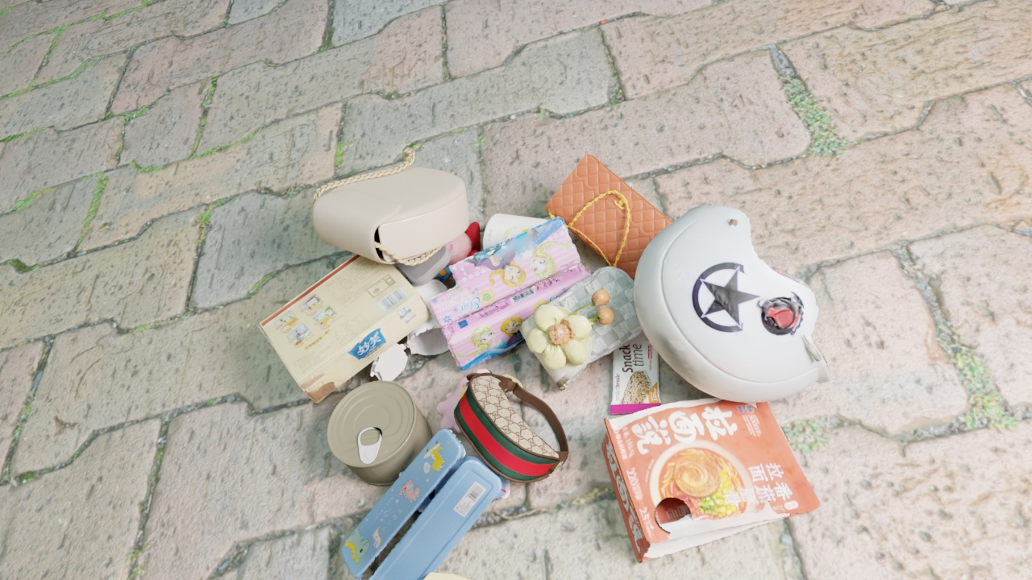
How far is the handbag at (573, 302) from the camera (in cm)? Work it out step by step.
Endpoints: (526, 337), (620, 269)
True size ~ 15.8 cm
Size in the image = sqrt((620 - 526)**2 + (337 - 269)**2) = 116 px
Focal length ~ 740 px
Depth = focal length * true size / size in the image = 740 * 15.8 / 116 = 100.8 cm
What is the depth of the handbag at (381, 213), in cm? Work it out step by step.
Endpoints: (312, 210), (469, 210)
True size ~ 23.6 cm
Size in the image = 469 - 312 = 157 px
Depth = focal length * true size / size in the image = 740 * 23.6 / 157 = 111.2 cm
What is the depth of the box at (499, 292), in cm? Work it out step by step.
Endpoints: (436, 321), (579, 254)
True size ~ 22.6 cm
Size in the image = sqrt((579 - 436)**2 + (321 - 254)**2) = 158 px
Depth = focal length * true size / size in the image = 740 * 22.6 / 158 = 105.8 cm
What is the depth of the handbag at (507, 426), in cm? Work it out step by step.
Endpoints: (467, 375), (550, 474)
True size ~ 16.8 cm
Size in the image = sqrt((550 - 467)**2 + (474 - 375)**2) = 129 px
Depth = focal length * true size / size in the image = 740 * 16.8 / 129 = 96.4 cm
